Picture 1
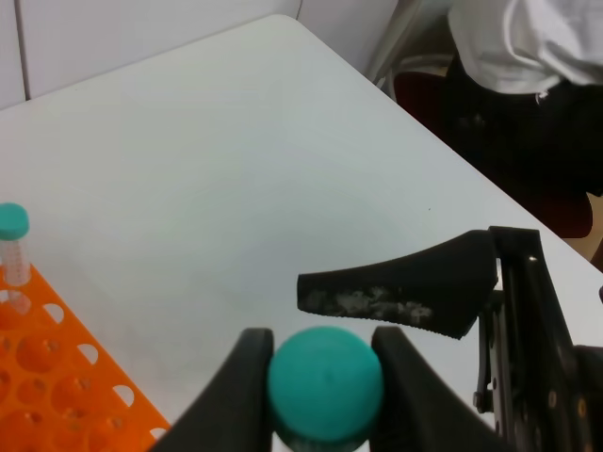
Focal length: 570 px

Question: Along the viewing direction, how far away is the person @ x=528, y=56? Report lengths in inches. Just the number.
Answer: 28.0

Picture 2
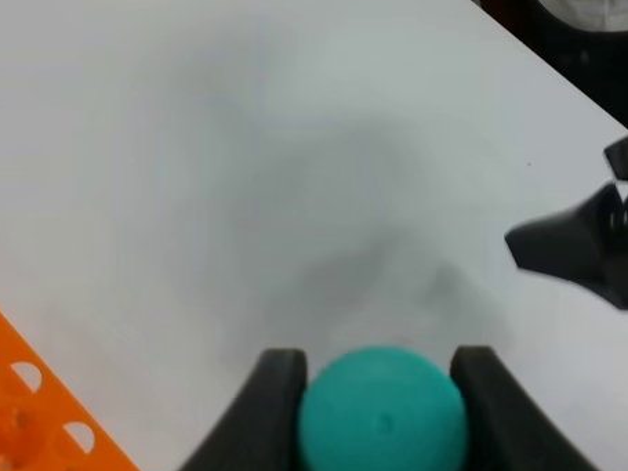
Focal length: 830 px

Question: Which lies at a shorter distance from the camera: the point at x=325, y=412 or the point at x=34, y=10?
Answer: point at x=325, y=412

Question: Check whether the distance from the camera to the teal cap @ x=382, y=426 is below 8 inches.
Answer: yes

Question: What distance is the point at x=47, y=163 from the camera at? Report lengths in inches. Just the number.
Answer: 17.7

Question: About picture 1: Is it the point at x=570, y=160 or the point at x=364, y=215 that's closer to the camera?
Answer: point at x=364, y=215

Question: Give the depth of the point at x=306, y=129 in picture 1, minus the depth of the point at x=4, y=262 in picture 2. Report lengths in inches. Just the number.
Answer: 6.2

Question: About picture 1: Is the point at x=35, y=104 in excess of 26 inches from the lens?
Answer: no

